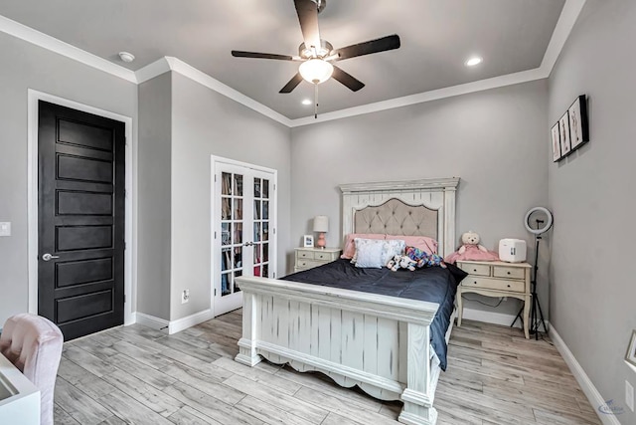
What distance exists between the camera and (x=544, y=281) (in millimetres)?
3264

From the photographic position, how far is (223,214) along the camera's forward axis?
3.84m

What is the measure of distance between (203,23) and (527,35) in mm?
2916

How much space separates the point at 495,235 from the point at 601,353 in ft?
5.85

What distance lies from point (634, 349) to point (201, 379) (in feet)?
8.76

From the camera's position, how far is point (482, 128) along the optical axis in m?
3.61

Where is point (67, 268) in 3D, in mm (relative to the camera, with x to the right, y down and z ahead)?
(-2485, 551, 2898)

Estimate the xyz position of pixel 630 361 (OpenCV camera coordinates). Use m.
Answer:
(1.55, 0.74, 1.45)

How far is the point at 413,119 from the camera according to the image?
4.03 meters

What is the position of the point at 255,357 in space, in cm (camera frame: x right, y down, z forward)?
(-53, 124, 251)

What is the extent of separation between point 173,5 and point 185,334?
10.1ft

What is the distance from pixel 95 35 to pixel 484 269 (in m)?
4.54

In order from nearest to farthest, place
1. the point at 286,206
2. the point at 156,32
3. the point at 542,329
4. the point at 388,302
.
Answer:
the point at 388,302, the point at 156,32, the point at 542,329, the point at 286,206

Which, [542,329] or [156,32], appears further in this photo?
[542,329]

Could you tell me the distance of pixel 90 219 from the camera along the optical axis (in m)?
3.07

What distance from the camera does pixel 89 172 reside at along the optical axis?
10.1 ft

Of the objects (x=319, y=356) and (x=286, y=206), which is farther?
(x=286, y=206)

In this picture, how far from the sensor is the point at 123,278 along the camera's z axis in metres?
3.37

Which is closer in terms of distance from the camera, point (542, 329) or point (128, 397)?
point (128, 397)

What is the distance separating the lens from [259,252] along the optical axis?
4.49m

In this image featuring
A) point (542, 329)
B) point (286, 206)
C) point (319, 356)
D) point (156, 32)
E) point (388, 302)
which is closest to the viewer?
point (388, 302)

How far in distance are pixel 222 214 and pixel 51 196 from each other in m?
1.66

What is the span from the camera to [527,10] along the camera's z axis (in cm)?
235
